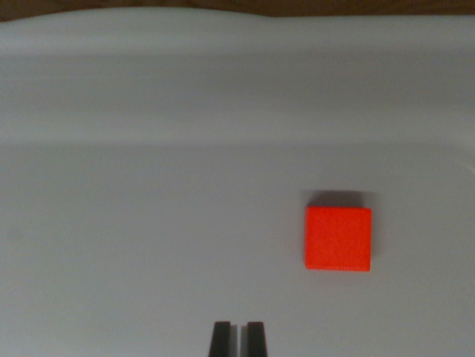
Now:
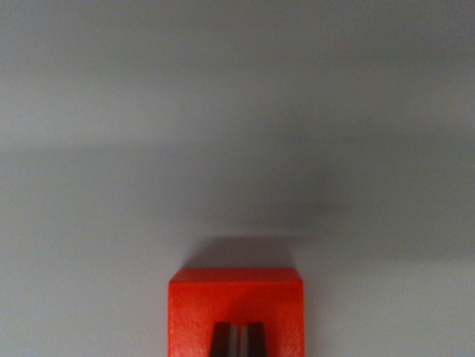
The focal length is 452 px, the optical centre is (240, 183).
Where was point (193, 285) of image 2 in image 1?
[318, 209]
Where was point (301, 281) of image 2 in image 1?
[370, 210]
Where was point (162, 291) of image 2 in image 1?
[296, 216]
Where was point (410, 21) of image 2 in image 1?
[426, 87]
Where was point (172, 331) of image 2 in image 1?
[309, 230]
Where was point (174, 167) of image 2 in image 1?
[304, 155]
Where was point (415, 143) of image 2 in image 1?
[427, 148]
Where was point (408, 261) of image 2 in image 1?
[421, 206]
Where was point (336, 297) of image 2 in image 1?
[384, 223]
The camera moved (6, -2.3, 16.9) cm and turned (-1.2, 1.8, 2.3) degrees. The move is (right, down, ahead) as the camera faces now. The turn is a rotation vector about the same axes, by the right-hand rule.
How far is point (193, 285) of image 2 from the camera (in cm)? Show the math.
In image 1: (318, 209)
Lens distortion: small
With the camera's turn undone = (318, 209) rotated by (1.2, -1.8, -2.3) degrees = (304, 197)
Disparity in x = 304 - 193 = 111 px
Pixels from centre = 304 - 240 = 64 px
Depth = (focal length * move right - pixels from centre * move ahead) / disparity = (452 * 6 - 64 * 16.9) / 111 = (2712 - 1081.6) / 111 = 1630.4 / 111 = 14.7 cm
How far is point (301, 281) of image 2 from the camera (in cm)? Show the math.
In image 1: (370, 210)
Lens distortion: small
With the camera's turn undone = (370, 210) rotated by (1.2, -1.8, -2.3) degrees = (355, 195)
Disparity in y = 195 - 281 = -86 px
Pixels from centre = 195 - 183 = 12 px
Depth = (focal length * move down - pixels from centre * move ahead) / disparity = (452 * (-2.3) - 12 * 16.9) / (-86) = (-1039.6 - 202.8) / (-86) = -1242.4 / (-86) = 14.4 cm
